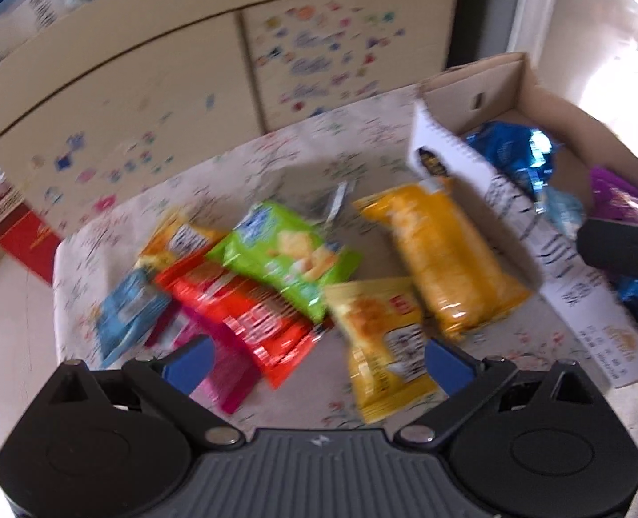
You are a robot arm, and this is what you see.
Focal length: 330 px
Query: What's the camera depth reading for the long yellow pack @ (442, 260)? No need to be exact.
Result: Roughly 20 cm from the viewpoint.
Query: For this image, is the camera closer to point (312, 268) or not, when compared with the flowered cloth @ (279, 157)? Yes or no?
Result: Yes.
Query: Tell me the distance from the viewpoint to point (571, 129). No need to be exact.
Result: Maybe 27 cm.
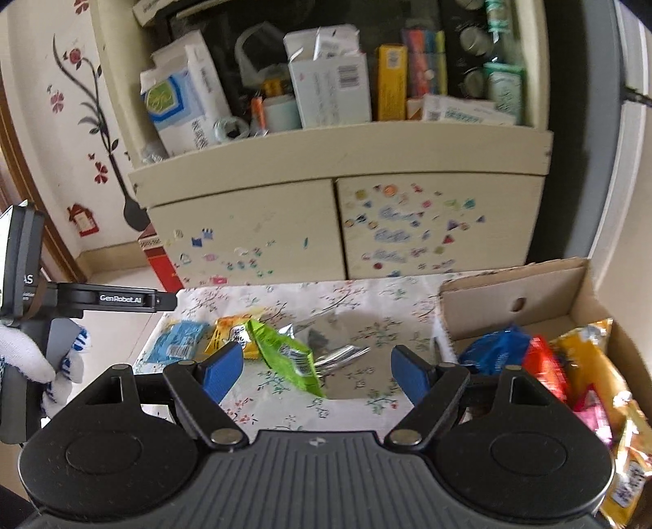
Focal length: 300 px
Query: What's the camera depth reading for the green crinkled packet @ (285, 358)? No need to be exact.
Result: Roughly 26 cm from the viewpoint.
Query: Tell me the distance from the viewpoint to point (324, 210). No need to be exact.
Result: Maybe 35 cm.
